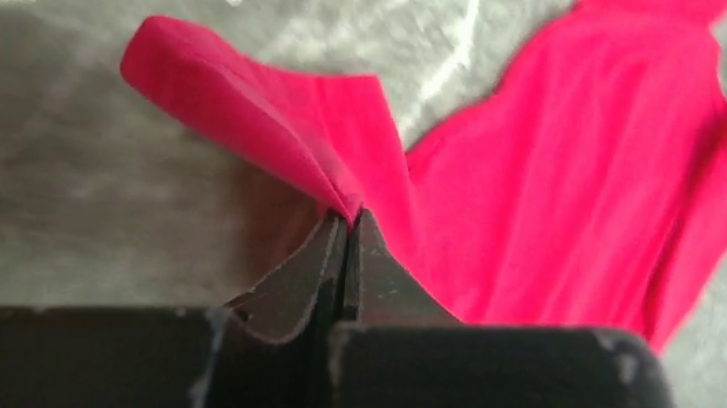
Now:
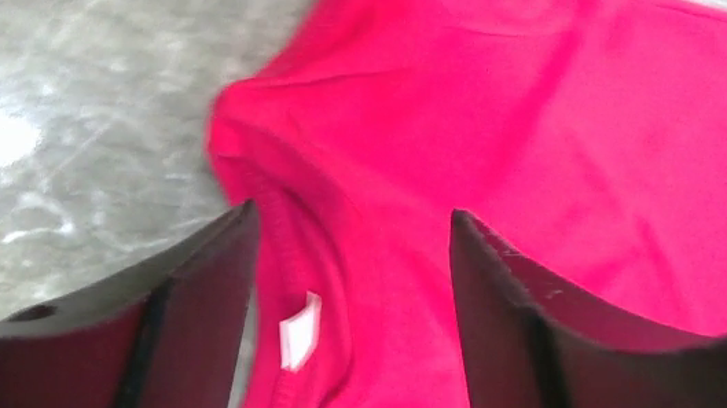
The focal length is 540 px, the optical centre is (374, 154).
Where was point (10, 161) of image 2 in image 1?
out of view
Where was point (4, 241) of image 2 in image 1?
out of view
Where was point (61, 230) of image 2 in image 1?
out of view
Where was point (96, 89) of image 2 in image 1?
out of view
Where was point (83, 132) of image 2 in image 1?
out of view
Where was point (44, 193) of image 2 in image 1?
out of view
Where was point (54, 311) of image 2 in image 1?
on the gripper
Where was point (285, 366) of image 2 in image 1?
out of view
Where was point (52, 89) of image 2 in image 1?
out of view
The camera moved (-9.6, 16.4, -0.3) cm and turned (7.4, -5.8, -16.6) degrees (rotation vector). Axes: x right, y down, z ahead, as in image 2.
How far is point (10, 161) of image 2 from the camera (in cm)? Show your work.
In image 1: out of view, so can't triangulate
Estimated depth ≈ 20.3 cm
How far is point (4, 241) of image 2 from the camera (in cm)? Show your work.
In image 1: out of view, so can't triangulate
Estimated depth ≈ 20.8 cm
